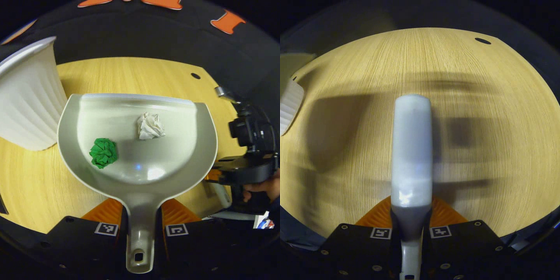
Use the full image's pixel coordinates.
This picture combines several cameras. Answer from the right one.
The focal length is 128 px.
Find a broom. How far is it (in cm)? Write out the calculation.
Position in the image: (411, 156)
Opposite edges: (391, 187), (432, 187)
Size in the image = 432 - 391 = 41 px
Physical size: about 3.5 cm
Distance from the camera = focal length * physical size / size in the image = 128 * 3.5 / 41 = 10.9 cm
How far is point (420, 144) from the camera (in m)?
0.104
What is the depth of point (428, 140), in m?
0.107
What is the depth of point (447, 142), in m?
0.151
